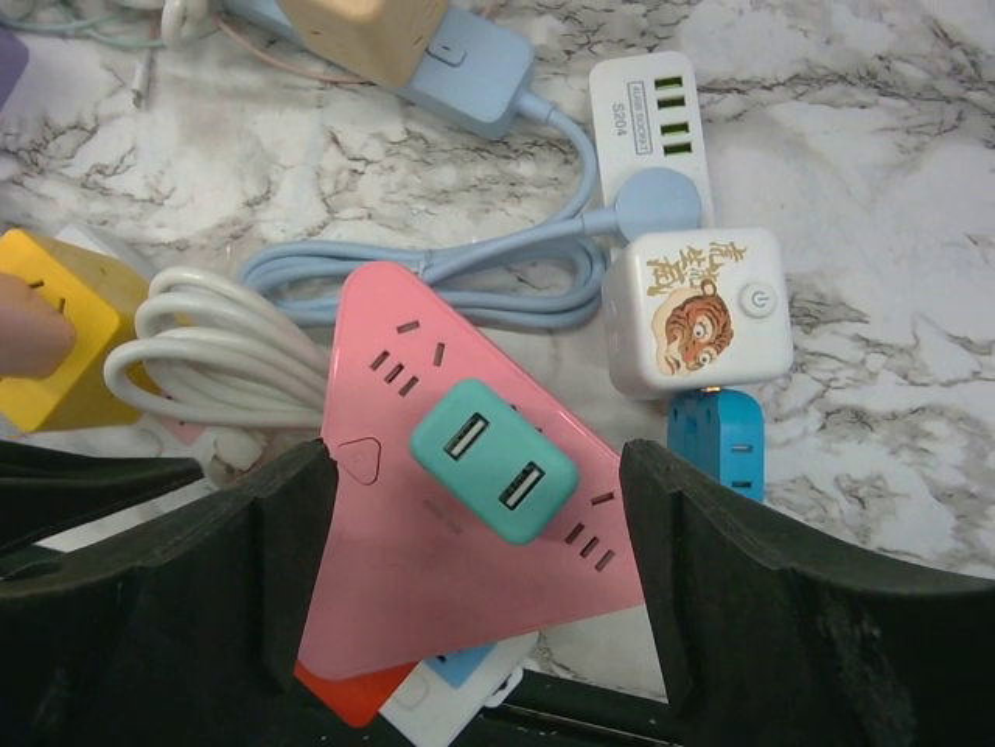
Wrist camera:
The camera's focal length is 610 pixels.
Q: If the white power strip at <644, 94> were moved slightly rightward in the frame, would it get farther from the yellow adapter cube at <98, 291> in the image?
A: yes
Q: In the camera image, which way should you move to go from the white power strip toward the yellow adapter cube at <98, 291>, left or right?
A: left
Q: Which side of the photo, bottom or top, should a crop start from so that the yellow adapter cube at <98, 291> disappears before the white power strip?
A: bottom
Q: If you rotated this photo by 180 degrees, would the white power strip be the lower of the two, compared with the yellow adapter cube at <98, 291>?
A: yes
